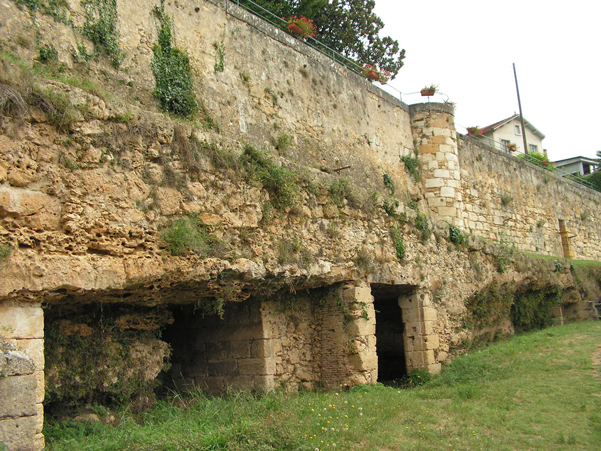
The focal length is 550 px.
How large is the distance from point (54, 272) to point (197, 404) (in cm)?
303

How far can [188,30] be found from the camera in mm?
11211

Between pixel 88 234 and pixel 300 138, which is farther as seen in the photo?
pixel 300 138

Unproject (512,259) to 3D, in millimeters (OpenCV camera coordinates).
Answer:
(5288, 858, 13797)

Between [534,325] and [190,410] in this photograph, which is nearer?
[190,410]

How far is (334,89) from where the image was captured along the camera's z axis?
49.5ft

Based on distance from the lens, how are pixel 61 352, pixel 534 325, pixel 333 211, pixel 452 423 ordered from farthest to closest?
pixel 534 325
pixel 333 211
pixel 452 423
pixel 61 352

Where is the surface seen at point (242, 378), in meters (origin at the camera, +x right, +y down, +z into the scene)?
(-0.87, 2.29, 8.34)

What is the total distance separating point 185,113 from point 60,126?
16.4ft

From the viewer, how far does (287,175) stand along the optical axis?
814cm

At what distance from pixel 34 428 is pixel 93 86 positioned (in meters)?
3.76

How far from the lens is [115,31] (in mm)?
9719

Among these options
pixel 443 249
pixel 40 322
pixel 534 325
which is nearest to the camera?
pixel 40 322

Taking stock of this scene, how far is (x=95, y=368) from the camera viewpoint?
21.9 feet

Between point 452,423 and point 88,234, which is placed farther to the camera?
point 452,423

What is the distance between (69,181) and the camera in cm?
552

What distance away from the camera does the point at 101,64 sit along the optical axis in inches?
368

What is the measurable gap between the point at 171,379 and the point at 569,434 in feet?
19.6

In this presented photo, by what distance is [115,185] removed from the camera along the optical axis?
19.4 feet

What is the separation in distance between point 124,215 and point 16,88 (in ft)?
5.23

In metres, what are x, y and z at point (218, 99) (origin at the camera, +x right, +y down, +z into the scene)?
(-1.68, -2.58, 11.38)

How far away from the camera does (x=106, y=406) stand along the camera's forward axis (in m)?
6.82

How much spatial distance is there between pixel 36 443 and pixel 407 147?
1465cm
